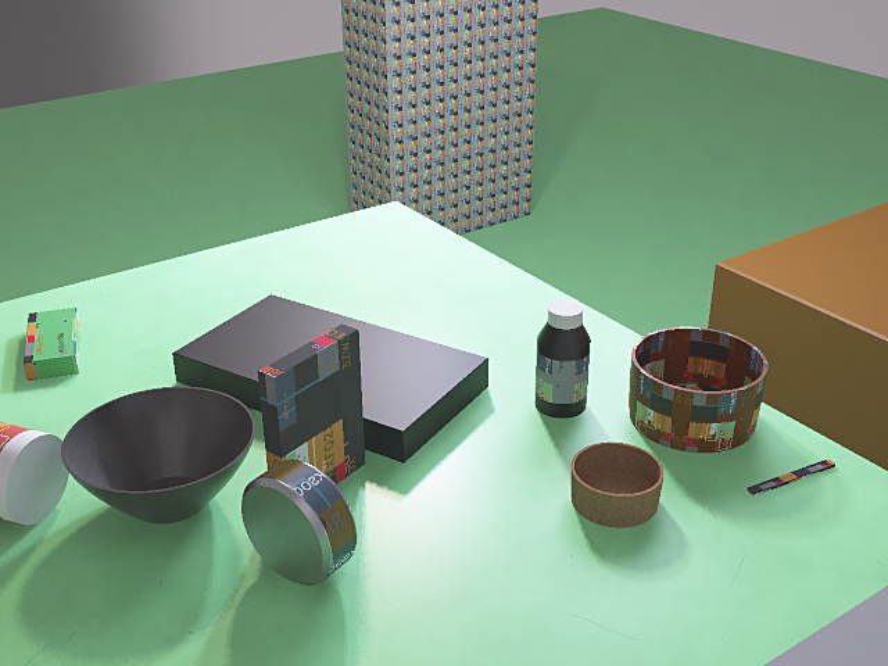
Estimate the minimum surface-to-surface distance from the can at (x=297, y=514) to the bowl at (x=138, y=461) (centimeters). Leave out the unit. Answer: 2.8
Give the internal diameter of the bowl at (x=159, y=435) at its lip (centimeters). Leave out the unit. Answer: 14.0
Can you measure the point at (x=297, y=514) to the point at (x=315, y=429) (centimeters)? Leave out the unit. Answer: 11.1
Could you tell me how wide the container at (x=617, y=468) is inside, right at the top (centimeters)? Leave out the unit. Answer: 6.6
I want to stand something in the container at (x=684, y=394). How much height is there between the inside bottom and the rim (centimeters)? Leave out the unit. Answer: 5.6
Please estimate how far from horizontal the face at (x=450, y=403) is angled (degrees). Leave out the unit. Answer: 89
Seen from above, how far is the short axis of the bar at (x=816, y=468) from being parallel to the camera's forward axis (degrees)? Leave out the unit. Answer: 27
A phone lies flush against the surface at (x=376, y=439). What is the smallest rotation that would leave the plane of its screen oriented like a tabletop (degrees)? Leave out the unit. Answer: 90
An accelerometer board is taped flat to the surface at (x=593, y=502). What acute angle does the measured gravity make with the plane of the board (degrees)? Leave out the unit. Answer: 4
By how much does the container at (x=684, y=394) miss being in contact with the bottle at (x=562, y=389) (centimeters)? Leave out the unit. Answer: 3.6
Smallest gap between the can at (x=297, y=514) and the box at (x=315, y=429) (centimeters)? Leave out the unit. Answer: 2.0
